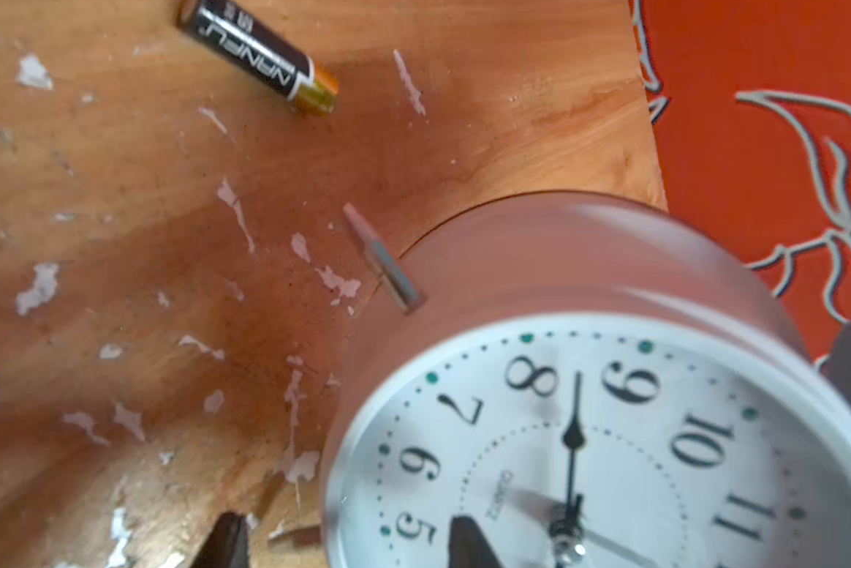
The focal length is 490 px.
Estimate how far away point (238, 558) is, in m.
0.087
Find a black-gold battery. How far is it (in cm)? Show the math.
Location: (215, 19)
Edge pixels: (186, 0), (334, 105)
Span in pixels = √((334 - 186)² + (105 - 0)²) = 181 px
Physical span ≈ 5.0 cm
Distance = focal length · physical span / span in pixels = 490 · 5.0 / 181 = 13.5 cm
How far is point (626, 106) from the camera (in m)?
0.427
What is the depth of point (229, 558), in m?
0.081
